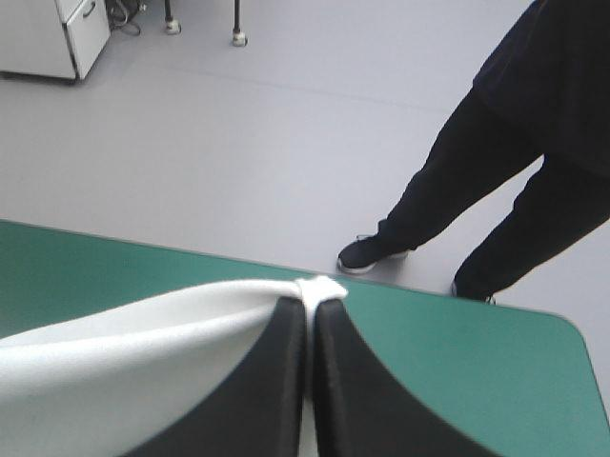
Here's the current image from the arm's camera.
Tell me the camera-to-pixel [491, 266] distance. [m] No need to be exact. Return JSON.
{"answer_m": 1.3}
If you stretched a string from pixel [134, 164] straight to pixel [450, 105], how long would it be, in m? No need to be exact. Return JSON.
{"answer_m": 1.5}
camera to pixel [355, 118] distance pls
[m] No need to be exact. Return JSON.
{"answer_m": 2.1}
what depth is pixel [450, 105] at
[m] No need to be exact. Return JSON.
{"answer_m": 2.3}
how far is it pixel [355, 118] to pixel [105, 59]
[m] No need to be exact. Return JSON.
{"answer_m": 1.2}
